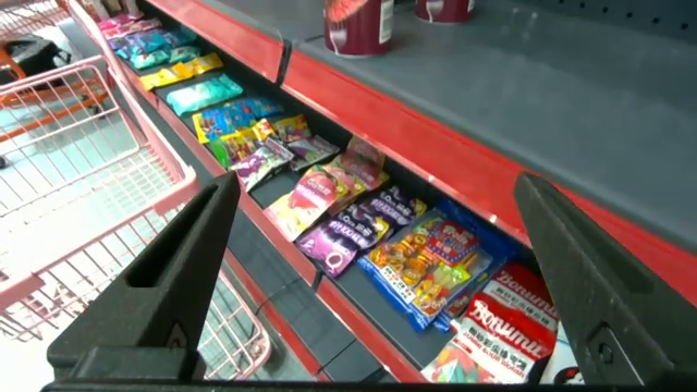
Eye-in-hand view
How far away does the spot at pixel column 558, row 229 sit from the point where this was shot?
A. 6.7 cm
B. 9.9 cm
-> B
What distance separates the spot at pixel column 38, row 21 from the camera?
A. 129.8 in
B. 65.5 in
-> B
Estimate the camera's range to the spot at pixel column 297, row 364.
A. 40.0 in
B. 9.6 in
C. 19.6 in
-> A
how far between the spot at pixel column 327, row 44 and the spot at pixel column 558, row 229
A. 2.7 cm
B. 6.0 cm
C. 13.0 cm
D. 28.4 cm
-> D
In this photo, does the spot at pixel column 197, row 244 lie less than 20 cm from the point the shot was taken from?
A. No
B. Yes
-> B
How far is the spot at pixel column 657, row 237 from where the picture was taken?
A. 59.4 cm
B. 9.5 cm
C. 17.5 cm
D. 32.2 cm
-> C
